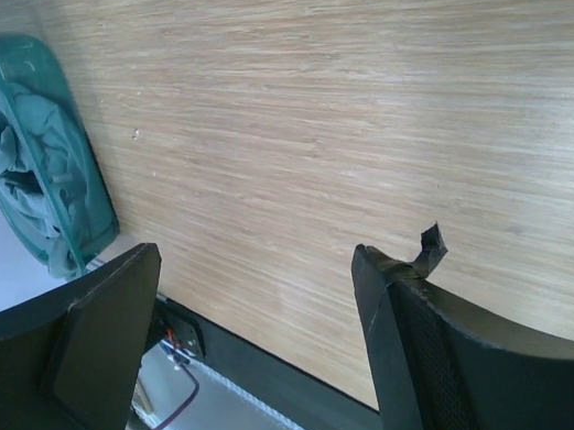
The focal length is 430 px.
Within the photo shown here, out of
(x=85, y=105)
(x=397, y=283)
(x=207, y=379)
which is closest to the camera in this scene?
(x=397, y=283)

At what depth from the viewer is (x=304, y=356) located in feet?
1.57

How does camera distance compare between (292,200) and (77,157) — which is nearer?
(292,200)

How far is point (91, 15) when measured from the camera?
16.12 inches

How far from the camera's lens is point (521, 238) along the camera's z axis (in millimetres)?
261

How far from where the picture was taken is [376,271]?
0.12 meters

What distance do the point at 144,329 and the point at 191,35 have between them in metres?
0.28

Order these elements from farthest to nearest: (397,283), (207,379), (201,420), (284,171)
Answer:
(201,420), (207,379), (284,171), (397,283)

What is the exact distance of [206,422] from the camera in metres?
0.79

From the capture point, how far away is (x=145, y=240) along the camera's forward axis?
0.58m

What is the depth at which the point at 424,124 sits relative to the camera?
10.28 inches

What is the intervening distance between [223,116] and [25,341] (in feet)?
1.05

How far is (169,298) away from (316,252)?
1.104 ft

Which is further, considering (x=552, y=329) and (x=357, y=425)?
(x=357, y=425)

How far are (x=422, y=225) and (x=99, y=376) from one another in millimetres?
247

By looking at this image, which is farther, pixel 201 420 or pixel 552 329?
pixel 201 420

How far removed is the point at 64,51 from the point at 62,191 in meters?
0.19

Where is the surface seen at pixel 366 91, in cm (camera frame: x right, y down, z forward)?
(5.0, -7.8, 27.3)

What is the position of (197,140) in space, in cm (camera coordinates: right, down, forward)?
(-8.5, -7.1, 40.4)

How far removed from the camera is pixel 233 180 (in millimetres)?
402

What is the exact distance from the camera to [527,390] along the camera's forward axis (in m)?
0.05

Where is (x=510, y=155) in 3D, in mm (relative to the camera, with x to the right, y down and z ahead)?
(122, -33, 241)

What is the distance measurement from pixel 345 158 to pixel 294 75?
0.07 metres
